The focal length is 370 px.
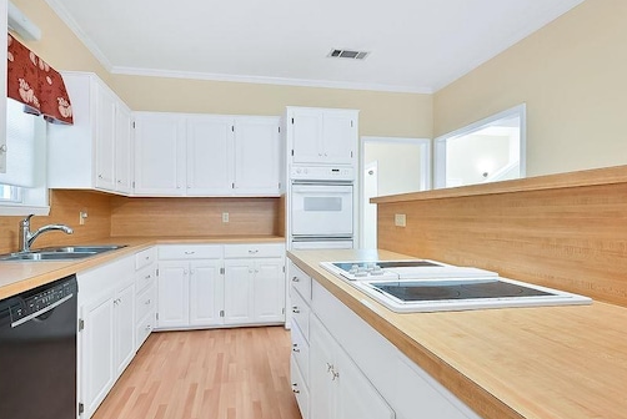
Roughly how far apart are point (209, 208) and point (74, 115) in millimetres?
1771

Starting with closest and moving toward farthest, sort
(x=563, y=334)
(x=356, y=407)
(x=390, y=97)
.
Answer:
(x=563, y=334) < (x=356, y=407) < (x=390, y=97)

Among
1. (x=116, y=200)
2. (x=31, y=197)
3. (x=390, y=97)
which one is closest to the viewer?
(x=31, y=197)

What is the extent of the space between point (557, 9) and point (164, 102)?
12.1 ft

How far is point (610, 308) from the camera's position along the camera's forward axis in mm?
904

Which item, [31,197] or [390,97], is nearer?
[31,197]

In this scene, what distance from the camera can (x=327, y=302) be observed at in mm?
1359

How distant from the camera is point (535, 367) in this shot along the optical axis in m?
0.55

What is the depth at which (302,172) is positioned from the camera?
375 cm

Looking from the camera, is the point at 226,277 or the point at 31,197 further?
the point at 226,277

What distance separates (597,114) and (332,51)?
88.4 inches

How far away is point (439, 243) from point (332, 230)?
2100mm

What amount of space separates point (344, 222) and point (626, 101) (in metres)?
2.34

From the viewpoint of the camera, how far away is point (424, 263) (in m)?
1.64

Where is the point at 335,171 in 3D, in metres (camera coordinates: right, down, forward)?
(0.22, -0.39, 3.87)

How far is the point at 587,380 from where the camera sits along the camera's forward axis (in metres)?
0.51

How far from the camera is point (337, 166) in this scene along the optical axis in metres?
3.88

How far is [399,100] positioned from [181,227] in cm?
310

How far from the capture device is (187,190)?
3750 millimetres

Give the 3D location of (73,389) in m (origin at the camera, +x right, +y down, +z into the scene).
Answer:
(-1.15, 0.86, 1.64)

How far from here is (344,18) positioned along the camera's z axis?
312 cm

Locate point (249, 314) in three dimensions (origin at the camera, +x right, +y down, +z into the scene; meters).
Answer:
(-0.64, 1.05, 3.55)
